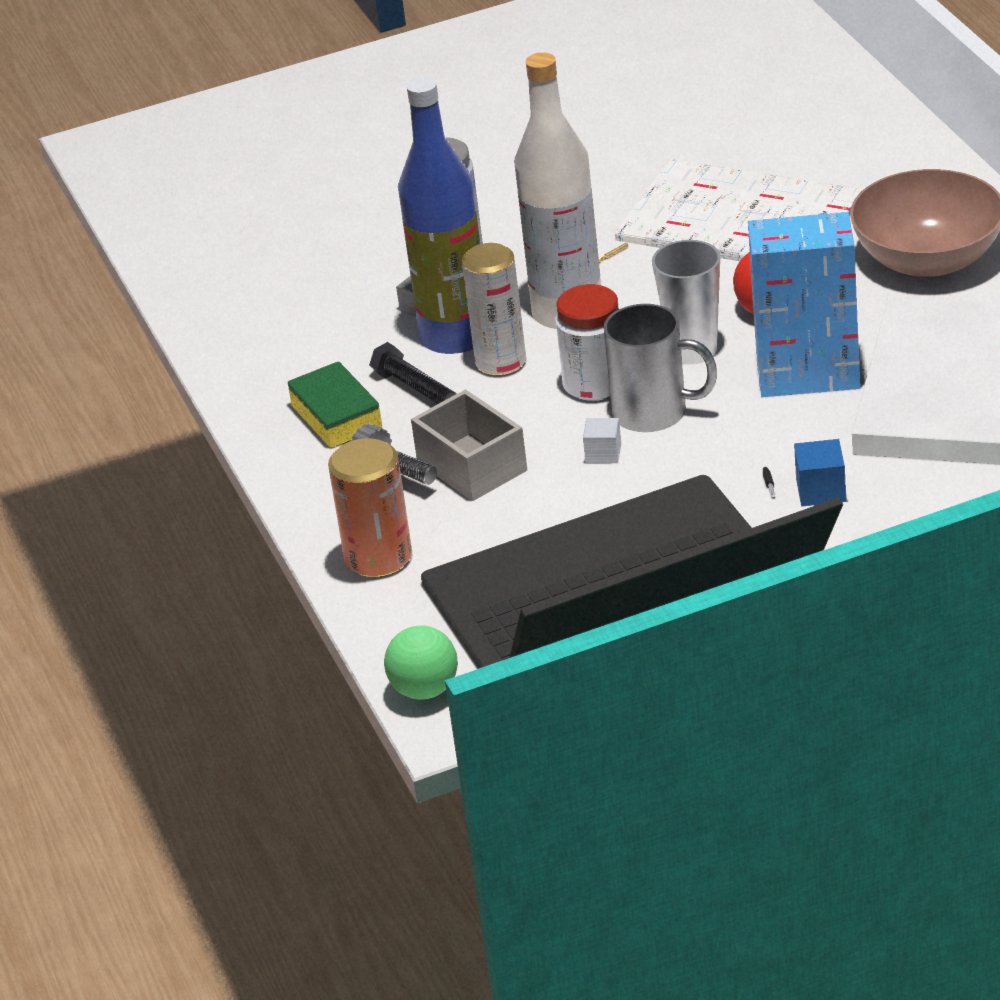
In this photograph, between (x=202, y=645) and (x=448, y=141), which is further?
(x=202, y=645)

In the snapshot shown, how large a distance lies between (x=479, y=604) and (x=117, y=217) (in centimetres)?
85.6

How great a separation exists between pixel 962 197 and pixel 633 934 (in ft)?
3.393

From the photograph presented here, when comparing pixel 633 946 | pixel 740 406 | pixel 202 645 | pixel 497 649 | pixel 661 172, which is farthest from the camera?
pixel 202 645

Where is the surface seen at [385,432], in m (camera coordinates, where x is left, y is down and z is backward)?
(0.113, -0.067, -3.145)

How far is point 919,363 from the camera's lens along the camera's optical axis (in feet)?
10.373

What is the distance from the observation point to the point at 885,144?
11.611 ft

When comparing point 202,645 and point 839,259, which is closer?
point 839,259

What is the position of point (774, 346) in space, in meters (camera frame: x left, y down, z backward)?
(-0.272, -0.152, -3.150)

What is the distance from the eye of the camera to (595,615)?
2.754 metres

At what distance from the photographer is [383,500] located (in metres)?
2.969

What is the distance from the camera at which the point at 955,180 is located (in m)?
3.375

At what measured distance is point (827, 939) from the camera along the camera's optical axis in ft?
9.203

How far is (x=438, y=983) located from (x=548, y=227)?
88.0 cm

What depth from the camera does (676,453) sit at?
3131mm

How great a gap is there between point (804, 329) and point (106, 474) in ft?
4.906

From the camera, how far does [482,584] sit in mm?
2981
